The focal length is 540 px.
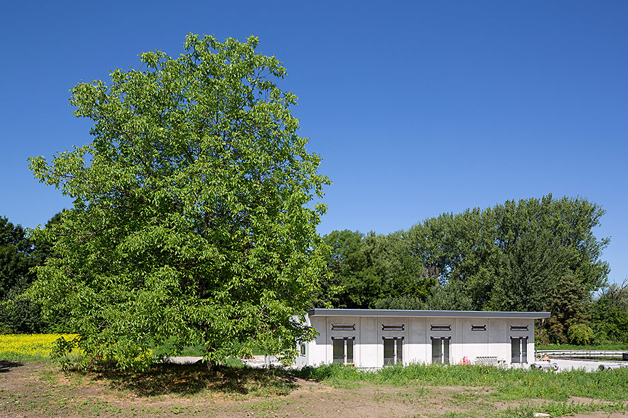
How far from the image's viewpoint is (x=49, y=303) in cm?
1692

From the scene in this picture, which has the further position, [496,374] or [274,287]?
[496,374]

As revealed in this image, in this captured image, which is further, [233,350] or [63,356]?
[63,356]

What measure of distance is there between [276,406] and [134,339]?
4.43m

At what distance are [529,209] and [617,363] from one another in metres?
27.2

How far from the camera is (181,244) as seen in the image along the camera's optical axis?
15820mm

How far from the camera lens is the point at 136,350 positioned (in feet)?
50.0

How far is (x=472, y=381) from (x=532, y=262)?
36.6 m

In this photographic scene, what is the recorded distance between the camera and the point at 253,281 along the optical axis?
16.7m

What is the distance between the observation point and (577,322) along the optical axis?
53.5m

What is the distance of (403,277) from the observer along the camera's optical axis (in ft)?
203

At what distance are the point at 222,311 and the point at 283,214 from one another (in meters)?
3.60

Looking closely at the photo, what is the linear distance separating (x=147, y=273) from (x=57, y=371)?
5.53 m

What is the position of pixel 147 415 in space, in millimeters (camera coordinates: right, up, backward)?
(-4142, -5133, -13281)

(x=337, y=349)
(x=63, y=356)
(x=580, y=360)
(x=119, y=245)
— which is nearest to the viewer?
(x=119, y=245)

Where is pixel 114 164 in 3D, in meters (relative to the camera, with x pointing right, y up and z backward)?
(-6.28, 1.40, -16.84)

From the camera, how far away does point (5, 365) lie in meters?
20.2

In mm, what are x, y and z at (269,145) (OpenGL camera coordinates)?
(-1534, 2178, -18359)

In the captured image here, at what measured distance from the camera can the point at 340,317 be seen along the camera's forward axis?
29203 millimetres

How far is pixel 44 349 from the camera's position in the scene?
25781mm

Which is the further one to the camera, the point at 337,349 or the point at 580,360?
the point at 580,360

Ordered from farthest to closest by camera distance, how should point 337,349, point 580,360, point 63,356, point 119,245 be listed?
point 580,360, point 337,349, point 63,356, point 119,245

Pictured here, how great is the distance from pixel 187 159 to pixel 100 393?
7721mm
